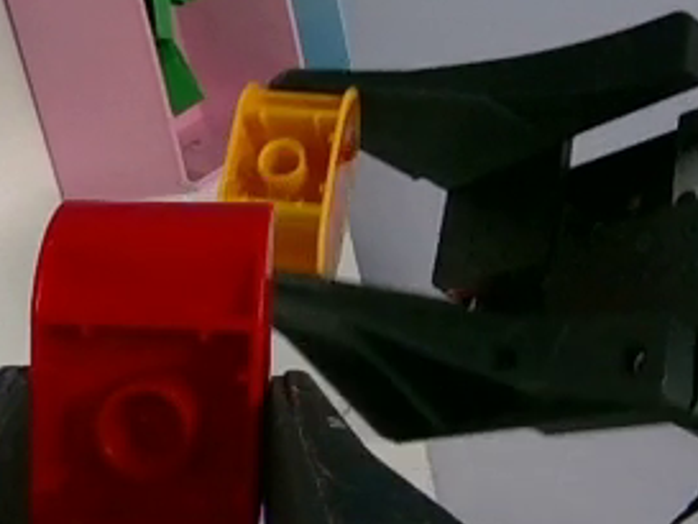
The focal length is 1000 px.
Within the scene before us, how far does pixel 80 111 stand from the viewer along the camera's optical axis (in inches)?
17.21

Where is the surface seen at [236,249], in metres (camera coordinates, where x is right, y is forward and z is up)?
(-0.015, 0.134, 0.002)

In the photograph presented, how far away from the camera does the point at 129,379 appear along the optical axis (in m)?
0.129

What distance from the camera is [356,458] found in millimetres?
108

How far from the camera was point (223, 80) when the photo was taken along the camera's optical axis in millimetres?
566

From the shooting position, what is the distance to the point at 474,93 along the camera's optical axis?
307 millimetres

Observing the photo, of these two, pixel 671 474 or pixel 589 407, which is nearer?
pixel 589 407

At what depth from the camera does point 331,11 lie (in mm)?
607

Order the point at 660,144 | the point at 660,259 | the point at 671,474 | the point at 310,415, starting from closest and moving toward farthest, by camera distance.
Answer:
1. the point at 310,415
2. the point at 660,259
3. the point at 660,144
4. the point at 671,474

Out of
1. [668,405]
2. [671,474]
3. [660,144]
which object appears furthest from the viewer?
[671,474]

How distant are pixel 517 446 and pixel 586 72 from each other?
24.31 inches

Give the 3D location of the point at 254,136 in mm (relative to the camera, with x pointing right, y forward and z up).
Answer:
(-27, 282, 35)

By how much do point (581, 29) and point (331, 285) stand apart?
510 millimetres

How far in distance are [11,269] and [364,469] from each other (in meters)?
0.352

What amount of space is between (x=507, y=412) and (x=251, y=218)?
6.33 inches

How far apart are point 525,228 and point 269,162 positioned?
3.49 inches

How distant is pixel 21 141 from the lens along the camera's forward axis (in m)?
0.435

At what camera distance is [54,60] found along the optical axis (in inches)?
16.95

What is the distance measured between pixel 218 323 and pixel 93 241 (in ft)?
0.068

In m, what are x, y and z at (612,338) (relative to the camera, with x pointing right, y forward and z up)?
(0.063, 0.256, -0.019)

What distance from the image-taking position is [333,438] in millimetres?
114

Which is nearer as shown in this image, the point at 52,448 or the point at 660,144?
the point at 52,448

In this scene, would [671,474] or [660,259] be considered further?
[671,474]
